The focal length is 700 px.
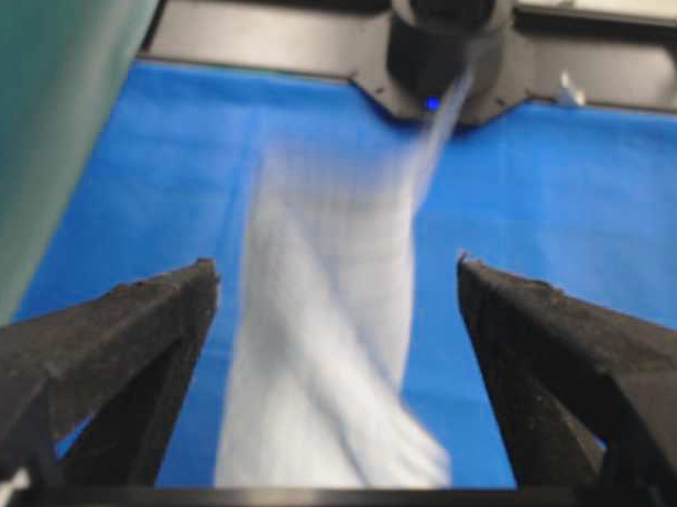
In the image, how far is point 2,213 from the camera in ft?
1.881

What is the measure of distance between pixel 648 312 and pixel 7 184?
1.835 ft

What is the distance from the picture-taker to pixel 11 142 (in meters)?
0.580

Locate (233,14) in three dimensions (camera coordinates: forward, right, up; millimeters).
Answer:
(874, -131, 300)

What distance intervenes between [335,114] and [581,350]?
68.7 cm

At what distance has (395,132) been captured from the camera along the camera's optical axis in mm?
752

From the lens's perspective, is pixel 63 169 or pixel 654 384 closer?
pixel 654 384

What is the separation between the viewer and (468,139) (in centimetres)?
74.9

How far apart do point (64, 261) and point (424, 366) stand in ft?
1.092

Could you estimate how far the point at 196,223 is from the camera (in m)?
0.663

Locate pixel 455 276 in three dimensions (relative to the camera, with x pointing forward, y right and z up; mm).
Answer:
(634, 105, -21)

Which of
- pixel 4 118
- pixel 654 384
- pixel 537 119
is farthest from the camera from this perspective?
pixel 537 119

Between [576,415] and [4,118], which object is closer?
[576,415]

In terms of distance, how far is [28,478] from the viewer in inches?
3.45

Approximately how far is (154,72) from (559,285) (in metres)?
0.503

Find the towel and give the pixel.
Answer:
[316, 353]

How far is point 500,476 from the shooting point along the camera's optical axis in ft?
1.678

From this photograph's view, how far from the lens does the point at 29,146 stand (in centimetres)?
60.3
